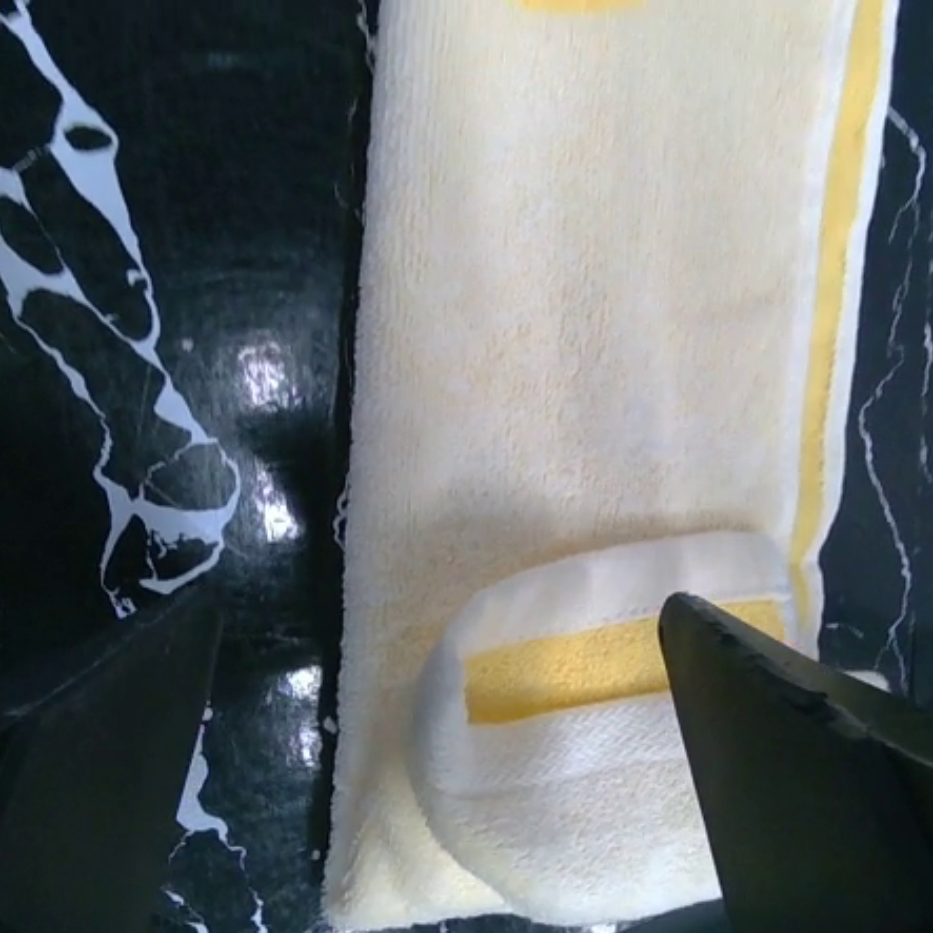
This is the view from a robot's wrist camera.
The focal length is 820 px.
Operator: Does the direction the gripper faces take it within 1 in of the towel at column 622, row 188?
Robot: no
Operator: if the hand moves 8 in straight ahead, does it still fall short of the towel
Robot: no
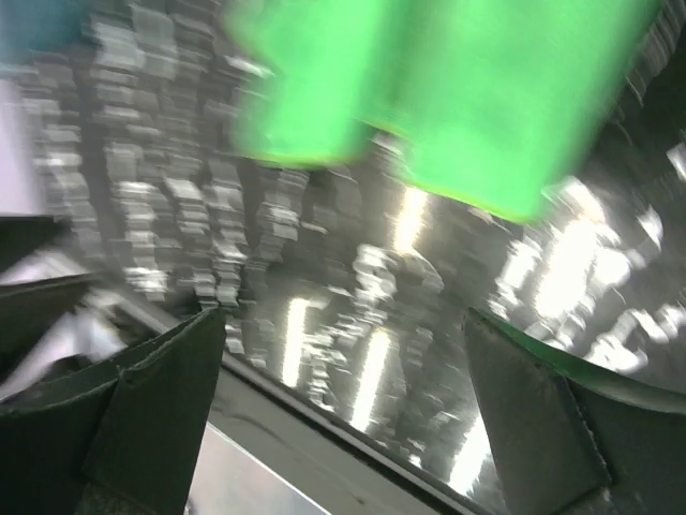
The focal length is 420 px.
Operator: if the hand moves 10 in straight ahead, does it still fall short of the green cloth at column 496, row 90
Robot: no
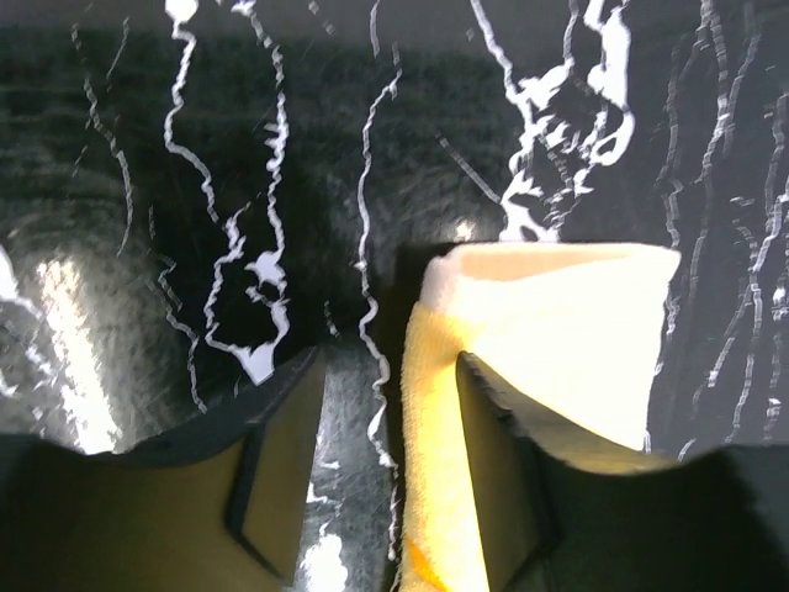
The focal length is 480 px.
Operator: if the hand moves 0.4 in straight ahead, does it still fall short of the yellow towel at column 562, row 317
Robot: yes
